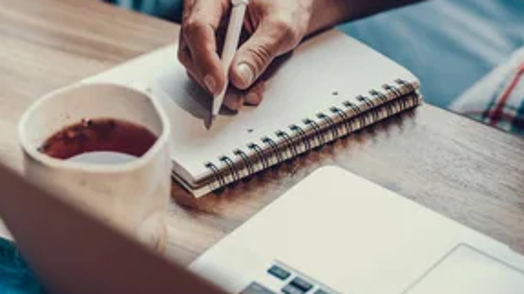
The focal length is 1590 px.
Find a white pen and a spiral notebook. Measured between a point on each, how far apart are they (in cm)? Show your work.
White pen: at (238, 11), depth: about 110.2 cm
Spiral notebook: at (283, 115), depth: about 109.7 cm
Difference in the image plane: about 7.9 cm
Depth difference = 110.2 - 109.7 = 0.5 cm
Distance = sqrt(difference in the image plane^2 + depth difference^2) = sqrt(7.9^2 + 0.5^2) = 7.9 cm
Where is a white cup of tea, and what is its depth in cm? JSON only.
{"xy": [104, 154], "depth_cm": 94.6}
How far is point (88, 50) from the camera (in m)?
1.198
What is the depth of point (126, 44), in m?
1.204
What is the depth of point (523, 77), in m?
1.454
